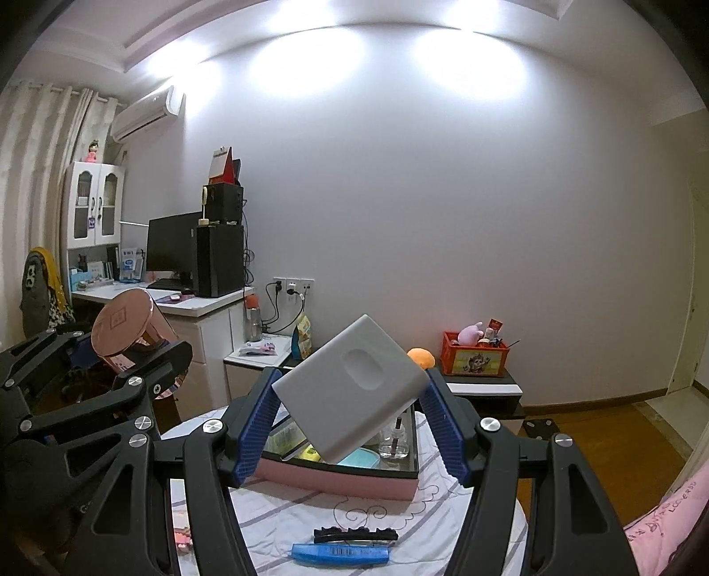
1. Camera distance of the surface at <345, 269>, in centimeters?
142.8 cm
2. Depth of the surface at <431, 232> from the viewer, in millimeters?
1319 mm
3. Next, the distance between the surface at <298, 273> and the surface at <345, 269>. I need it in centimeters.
26.2 cm
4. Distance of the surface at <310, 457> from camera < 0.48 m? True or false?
True
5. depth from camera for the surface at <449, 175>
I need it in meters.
1.238 m
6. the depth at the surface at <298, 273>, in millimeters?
1475 mm
